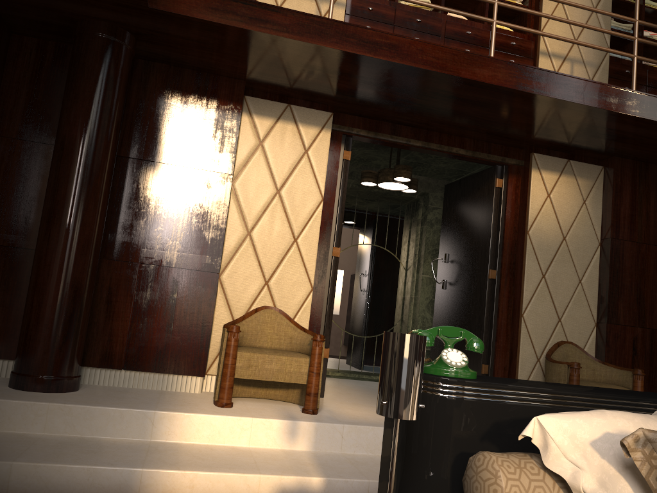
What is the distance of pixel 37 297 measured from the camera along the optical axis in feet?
9.26

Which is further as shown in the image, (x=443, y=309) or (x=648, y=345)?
(x=443, y=309)

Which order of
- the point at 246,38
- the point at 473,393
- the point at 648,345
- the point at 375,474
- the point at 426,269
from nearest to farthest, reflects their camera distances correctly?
the point at 473,393, the point at 375,474, the point at 246,38, the point at 648,345, the point at 426,269

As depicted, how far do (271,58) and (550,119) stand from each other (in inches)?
71.2

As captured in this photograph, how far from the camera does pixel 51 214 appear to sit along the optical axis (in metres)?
2.88

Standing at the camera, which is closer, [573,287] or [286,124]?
[286,124]

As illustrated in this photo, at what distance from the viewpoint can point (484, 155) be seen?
4.14 m

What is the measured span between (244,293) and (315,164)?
3.13 feet

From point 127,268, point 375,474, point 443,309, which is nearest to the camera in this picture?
point 375,474

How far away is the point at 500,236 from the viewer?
13.6ft

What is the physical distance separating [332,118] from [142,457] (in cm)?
237

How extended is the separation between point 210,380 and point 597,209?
2993 millimetres

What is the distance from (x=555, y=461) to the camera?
1213mm

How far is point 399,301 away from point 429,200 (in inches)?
41.7

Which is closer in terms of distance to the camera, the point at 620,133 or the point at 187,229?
the point at 187,229

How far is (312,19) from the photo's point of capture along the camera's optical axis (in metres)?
3.01

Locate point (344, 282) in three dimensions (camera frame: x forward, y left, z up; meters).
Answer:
(5.66, -0.16, -0.36)

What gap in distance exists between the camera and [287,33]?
2.97m

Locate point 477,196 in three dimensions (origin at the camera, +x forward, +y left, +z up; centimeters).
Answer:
(442, -115, 39)

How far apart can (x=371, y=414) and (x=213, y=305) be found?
112 cm

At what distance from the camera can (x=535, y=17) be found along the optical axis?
171 inches

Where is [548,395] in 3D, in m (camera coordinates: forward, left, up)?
(1.46, -0.57, -0.38)

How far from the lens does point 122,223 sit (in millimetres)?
3301
